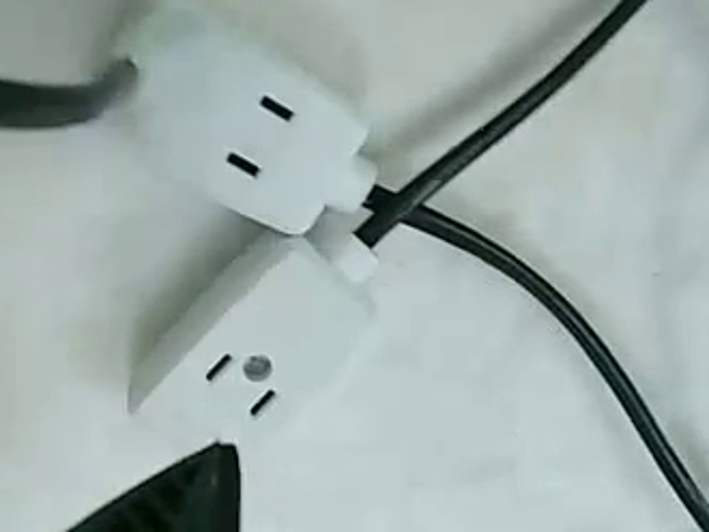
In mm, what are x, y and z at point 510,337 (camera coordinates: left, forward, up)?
(-35, 218, -16)

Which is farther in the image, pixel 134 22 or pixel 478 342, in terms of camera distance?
pixel 478 342

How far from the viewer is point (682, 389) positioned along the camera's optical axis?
0.229m

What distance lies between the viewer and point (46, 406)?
0.202 meters

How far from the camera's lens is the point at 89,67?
0.188m

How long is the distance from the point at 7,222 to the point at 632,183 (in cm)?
13.1

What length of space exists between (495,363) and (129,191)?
0.088m

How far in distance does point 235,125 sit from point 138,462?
0.251ft

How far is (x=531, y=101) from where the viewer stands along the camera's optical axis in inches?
7.96

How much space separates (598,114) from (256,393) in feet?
0.302

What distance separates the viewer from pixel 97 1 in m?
0.186

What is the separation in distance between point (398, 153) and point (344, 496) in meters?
0.079

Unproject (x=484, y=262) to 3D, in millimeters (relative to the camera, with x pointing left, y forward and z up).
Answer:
(-28, 212, 1)

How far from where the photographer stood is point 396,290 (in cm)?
21.0

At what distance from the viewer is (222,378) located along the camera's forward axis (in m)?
0.202

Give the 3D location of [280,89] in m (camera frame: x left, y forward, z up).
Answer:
(0.015, 0.193, 0.035)

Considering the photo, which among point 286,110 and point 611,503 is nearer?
point 286,110

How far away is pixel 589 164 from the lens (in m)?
0.211

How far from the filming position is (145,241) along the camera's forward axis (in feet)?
0.648

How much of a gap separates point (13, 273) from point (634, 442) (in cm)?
14.6

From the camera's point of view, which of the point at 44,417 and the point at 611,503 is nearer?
the point at 44,417
